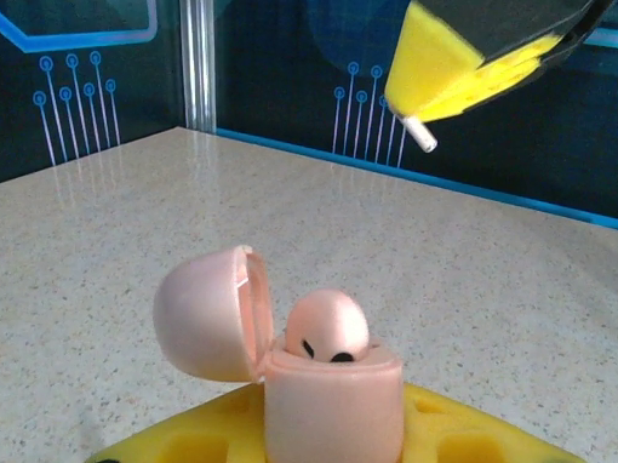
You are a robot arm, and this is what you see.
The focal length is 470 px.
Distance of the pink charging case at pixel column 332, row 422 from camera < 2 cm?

Nope

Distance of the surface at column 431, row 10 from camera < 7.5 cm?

Nope

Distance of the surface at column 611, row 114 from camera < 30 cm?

Nope

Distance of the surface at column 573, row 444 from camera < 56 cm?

Yep

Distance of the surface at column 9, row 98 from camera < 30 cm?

Nope

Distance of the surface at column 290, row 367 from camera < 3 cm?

Nope

